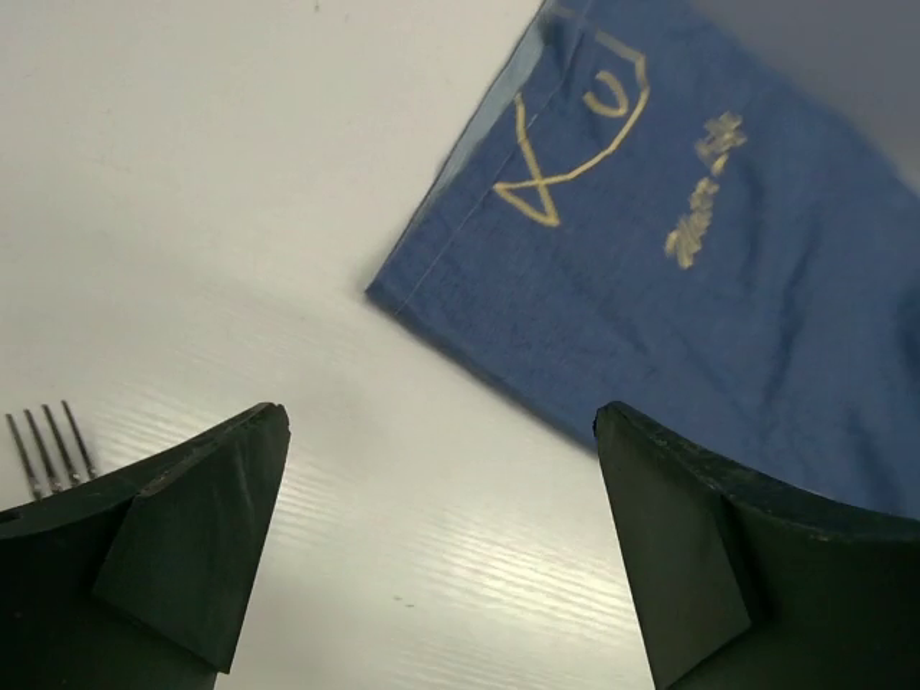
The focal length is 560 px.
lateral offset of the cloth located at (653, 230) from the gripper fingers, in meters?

0.14 meters right

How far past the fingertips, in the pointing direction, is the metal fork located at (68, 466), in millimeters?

about 32 millimeters

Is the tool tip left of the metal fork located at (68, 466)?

no

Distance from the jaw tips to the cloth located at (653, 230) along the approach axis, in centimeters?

about 24 centimeters

